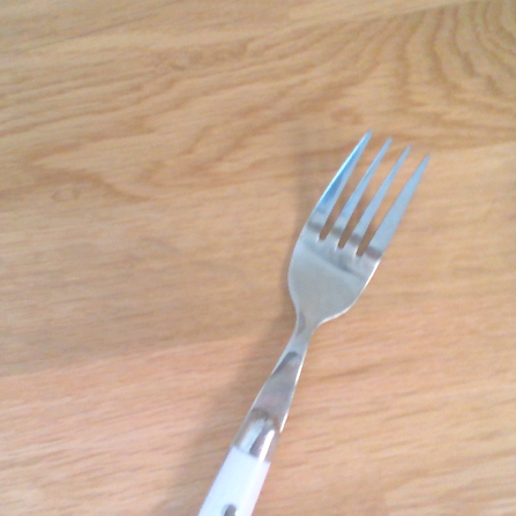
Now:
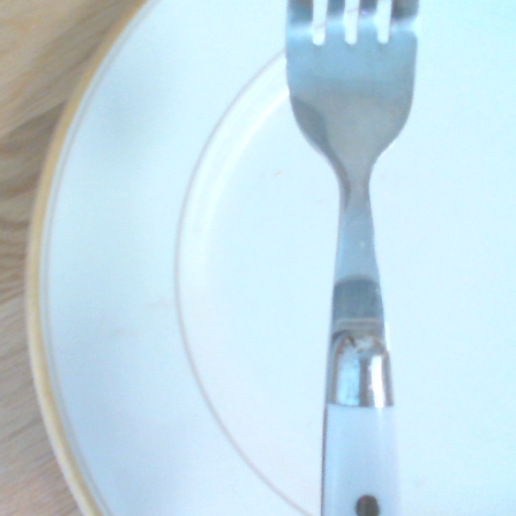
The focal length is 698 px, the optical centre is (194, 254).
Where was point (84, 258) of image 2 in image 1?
out of view
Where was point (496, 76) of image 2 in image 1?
out of view
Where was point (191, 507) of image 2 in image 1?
out of view
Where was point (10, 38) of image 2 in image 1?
out of view
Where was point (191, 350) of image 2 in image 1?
out of view
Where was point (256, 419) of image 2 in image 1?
out of view
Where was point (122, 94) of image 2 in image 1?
out of view
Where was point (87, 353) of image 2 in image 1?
out of view
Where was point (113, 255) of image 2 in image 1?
out of view
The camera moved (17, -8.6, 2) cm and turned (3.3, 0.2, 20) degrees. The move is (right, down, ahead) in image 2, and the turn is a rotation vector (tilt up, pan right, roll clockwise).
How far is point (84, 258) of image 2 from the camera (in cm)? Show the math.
Match in image 1: out of view, so can't triangulate
Estimated depth ≈ 20.9 cm
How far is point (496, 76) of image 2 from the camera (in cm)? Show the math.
Match in image 1: out of view, so can't triangulate
Estimated depth ≈ 23.2 cm
